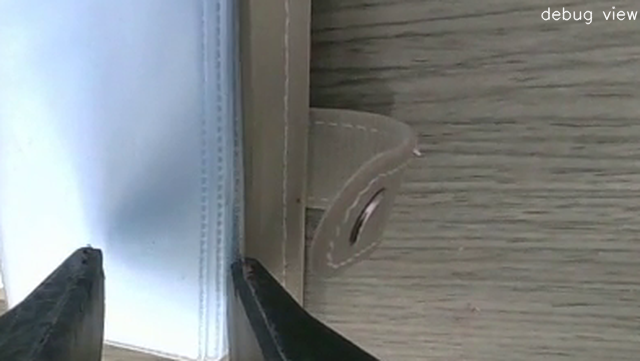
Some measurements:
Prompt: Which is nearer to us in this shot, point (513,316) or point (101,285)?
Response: Should be point (101,285).

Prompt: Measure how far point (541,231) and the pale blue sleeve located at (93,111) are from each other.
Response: roughly 3.6 inches

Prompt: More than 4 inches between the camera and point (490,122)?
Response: yes

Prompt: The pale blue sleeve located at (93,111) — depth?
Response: Roughly 5.3 inches from the viewpoint.

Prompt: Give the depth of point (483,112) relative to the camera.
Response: 5.5 inches or so.

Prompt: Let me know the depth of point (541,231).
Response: Roughly 5.9 inches from the viewpoint.

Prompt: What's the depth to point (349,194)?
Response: Approximately 5.7 inches.

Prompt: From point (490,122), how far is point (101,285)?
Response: About 3.2 inches, straight-line.

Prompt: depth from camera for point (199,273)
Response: Looks like 5.9 inches.

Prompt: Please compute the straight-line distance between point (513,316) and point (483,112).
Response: Somewhere around 1.9 inches.

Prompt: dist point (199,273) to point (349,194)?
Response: roughly 1.4 inches

